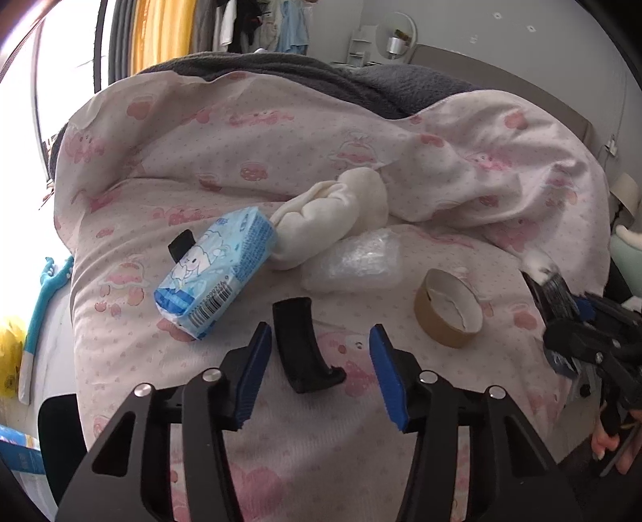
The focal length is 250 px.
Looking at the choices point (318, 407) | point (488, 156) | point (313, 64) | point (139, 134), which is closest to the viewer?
point (318, 407)

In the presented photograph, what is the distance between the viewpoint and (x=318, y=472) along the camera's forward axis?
7.9 cm

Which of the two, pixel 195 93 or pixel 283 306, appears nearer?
pixel 283 306

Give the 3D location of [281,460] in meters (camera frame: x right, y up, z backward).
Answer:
(-0.016, -0.084, -0.082)

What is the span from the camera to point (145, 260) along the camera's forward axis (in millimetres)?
155

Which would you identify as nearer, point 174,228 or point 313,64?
point 174,228

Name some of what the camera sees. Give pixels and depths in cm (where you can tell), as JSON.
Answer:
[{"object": "curved black plastic scrap", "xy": [303, 345], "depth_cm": 11.5}, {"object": "pink-printed quilt", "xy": [249, 132], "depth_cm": 22.4}, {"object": "blue tissue pack", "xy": [219, 273], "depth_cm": 11.1}, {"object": "brown tape ring", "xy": [447, 310]}]

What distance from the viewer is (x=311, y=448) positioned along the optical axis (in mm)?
88

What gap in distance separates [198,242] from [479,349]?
20.4 centimetres

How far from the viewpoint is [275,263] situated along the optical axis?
0.15 metres

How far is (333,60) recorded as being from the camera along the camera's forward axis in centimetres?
181.7

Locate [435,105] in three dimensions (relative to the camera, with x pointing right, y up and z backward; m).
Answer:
(0.150, 0.207, -0.242)

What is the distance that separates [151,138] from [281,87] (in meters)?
0.17

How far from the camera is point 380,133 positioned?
23.1 cm

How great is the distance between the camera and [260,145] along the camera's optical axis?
226 millimetres

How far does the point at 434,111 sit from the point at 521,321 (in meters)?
0.27

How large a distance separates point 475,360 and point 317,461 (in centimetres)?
11.7

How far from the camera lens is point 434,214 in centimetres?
25.2
